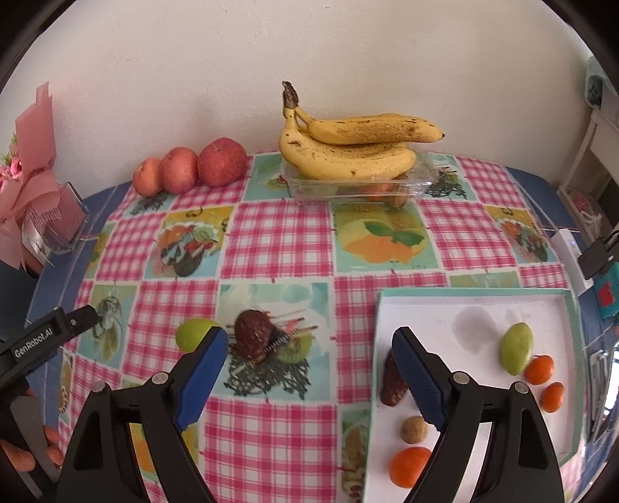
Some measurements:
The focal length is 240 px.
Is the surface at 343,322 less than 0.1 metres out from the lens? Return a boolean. False
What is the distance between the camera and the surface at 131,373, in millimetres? 195 millimetres.
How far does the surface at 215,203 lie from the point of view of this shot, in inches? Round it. 13 inches.
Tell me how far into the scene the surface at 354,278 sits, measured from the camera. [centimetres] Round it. 23 centimetres.
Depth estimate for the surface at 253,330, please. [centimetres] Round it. 19 centimetres.
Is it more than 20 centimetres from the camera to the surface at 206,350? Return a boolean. False
